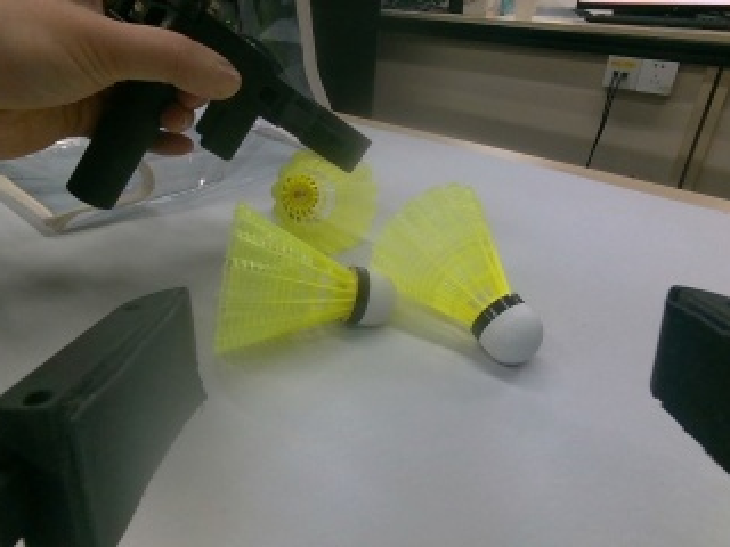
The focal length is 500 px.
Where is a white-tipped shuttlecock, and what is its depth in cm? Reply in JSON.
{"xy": [325, 199], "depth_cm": 29.7}
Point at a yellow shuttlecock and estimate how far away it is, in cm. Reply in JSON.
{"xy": [436, 256], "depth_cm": 22.5}
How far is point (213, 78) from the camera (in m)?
0.210
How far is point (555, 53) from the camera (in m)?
1.475
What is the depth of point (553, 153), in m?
1.591
